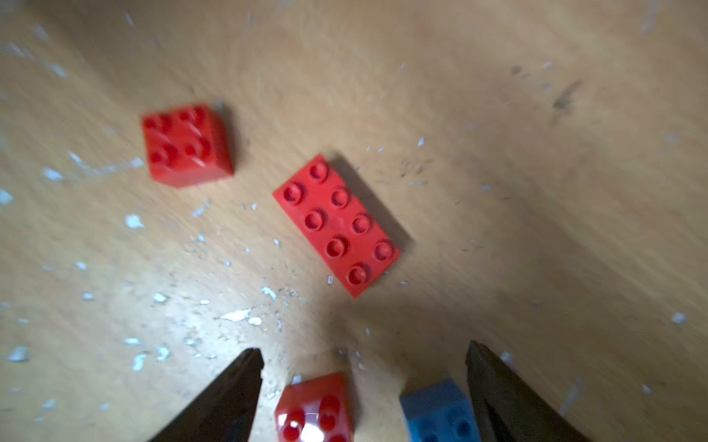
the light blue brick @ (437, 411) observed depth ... 0.115 meters.
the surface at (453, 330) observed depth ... 0.136 meters.
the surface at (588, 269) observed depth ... 0.146 meters.
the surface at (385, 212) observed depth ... 0.140 meters.
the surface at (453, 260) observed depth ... 0.140 meters.
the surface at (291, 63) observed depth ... 0.145 meters.
